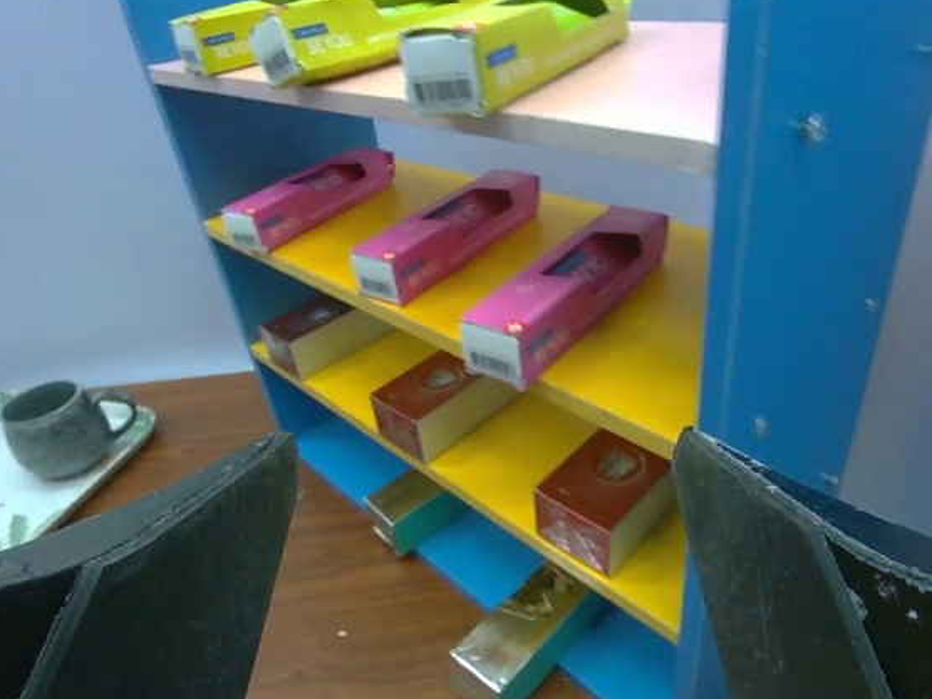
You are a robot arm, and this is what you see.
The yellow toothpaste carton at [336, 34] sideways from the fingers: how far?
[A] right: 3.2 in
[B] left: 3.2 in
B
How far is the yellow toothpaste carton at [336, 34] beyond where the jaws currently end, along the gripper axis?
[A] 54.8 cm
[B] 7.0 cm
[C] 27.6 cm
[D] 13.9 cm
C
